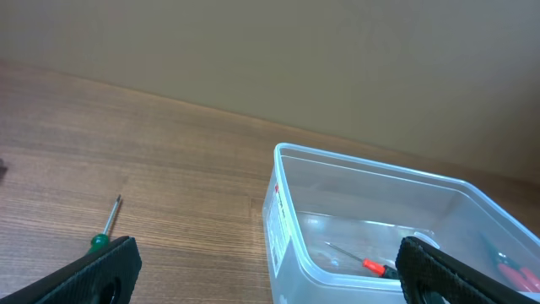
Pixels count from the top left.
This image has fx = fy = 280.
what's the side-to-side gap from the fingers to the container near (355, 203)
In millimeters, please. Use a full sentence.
Seen from the wrist camera, the container near (355, 203) is offset from the fingertips by 122 mm right.
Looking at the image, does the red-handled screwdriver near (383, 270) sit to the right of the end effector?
Yep
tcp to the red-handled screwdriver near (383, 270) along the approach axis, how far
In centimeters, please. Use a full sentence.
In the gripper's forward direction, the gap from the tips to the red-handled screwdriver near (383, 270) measures 16 cm.
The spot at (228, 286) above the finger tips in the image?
Nope.
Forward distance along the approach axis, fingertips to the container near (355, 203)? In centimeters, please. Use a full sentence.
Along the tool axis, the container near (355, 203) sits beyond the tool tip by 25 cm.
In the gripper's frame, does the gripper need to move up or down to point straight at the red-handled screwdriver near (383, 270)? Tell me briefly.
It's down.
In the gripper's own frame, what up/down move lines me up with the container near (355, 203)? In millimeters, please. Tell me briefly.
It's 165 mm down in the gripper's frame.
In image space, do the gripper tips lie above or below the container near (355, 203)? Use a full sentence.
The gripper tips appear below the container near (355, 203) in the 2D image.
